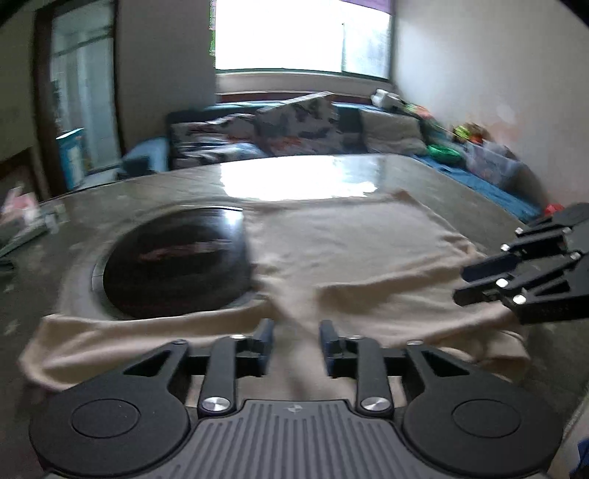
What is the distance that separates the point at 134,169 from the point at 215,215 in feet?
3.608

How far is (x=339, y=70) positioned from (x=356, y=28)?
24.03 inches

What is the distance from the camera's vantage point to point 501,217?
424 millimetres

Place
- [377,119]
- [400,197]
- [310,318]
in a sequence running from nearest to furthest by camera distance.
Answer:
1. [310,318]
2. [400,197]
3. [377,119]

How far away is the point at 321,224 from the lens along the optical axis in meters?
0.351

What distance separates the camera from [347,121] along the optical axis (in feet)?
6.784

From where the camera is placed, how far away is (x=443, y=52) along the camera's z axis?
5.996 feet

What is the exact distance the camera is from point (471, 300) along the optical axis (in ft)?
0.644

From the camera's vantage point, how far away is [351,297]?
225mm

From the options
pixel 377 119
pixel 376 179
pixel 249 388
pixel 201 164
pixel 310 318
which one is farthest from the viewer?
pixel 377 119

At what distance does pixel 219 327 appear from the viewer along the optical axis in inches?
8.09

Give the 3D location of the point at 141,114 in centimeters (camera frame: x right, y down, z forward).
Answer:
(-118.1, -110.0, 163.5)

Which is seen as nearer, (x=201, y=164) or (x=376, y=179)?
(x=376, y=179)

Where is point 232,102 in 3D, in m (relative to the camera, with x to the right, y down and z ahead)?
(-0.553, -1.361, 2.066)

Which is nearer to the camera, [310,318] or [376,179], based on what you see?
[310,318]

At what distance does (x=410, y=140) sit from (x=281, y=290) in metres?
2.366

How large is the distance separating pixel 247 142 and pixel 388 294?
1.817 meters

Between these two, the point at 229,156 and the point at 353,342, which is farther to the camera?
the point at 229,156

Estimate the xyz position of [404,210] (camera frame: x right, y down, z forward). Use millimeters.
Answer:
(169, -76, 402)

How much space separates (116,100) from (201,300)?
7.155 ft

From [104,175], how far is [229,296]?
3623 millimetres

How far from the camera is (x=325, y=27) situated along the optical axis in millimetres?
2182

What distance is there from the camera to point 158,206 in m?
0.401
